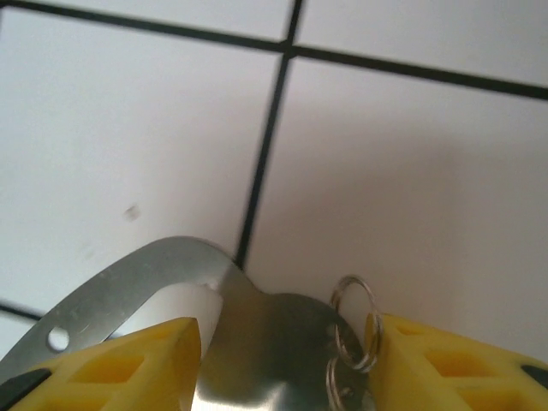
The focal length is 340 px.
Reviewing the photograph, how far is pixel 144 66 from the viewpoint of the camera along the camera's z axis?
0.345 ft

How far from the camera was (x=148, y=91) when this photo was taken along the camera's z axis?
10.5cm

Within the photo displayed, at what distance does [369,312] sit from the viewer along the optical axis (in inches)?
3.78

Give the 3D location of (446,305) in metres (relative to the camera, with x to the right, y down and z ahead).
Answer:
(0.048, 0.027, 0.094)

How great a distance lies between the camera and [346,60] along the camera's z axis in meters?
0.097

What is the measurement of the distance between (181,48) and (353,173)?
0.065m

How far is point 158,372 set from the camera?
6.5 cm

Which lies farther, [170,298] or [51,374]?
[170,298]

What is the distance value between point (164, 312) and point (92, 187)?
1.80 inches

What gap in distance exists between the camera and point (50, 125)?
109 mm

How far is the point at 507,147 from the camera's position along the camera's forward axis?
0.301 feet

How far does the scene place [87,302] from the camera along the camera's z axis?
106mm

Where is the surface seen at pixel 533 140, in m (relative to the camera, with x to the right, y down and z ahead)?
(0.071, -0.018, 0.091)

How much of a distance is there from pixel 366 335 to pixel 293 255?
0.097ft

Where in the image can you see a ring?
(354, 320)

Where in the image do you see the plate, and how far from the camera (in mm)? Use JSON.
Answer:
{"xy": [274, 342], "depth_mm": 98}

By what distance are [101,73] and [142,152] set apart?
29 mm
